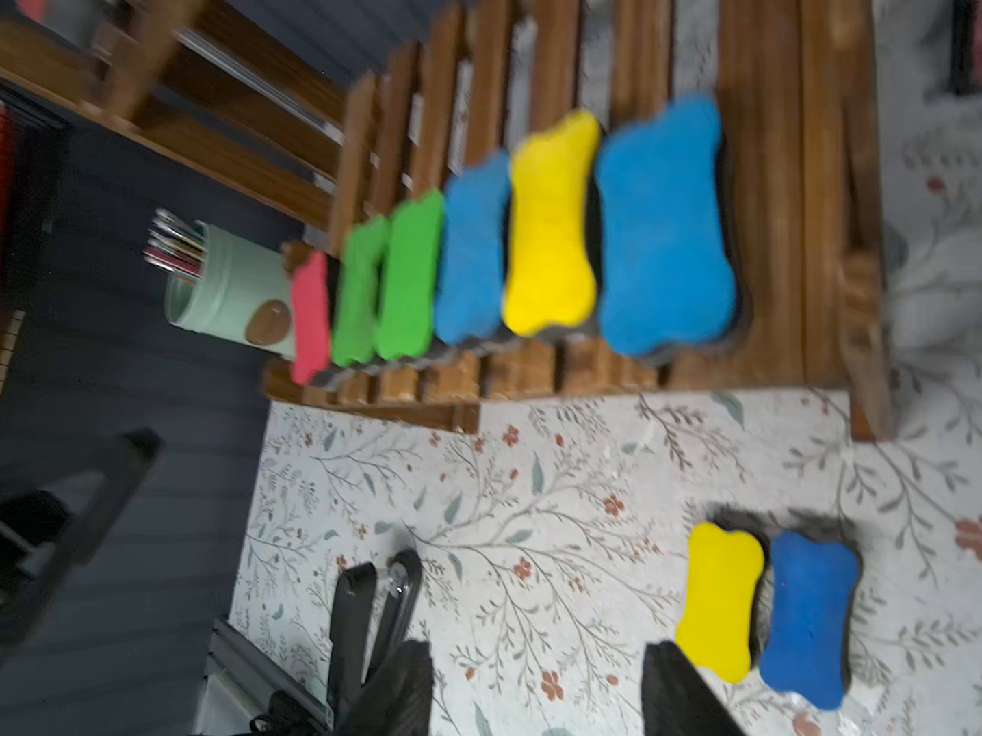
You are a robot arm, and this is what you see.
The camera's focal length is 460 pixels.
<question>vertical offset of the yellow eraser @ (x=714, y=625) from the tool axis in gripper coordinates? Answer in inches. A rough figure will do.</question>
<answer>Down: 5 in</answer>
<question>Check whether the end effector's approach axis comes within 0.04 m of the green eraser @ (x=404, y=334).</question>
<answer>No</answer>
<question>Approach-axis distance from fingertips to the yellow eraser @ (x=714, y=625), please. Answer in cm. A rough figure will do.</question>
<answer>11 cm</answer>
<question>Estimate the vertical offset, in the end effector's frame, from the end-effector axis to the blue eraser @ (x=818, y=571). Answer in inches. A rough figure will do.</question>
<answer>Down: 3 in</answer>
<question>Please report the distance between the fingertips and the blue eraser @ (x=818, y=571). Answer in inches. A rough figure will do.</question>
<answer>7 in</answer>
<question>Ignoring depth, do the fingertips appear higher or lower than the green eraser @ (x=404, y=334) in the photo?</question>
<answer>Lower</answer>
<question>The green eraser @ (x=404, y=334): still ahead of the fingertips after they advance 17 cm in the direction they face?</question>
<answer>No</answer>
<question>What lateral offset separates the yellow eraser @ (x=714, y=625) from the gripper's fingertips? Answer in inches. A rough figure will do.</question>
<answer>Right: 4 in</answer>
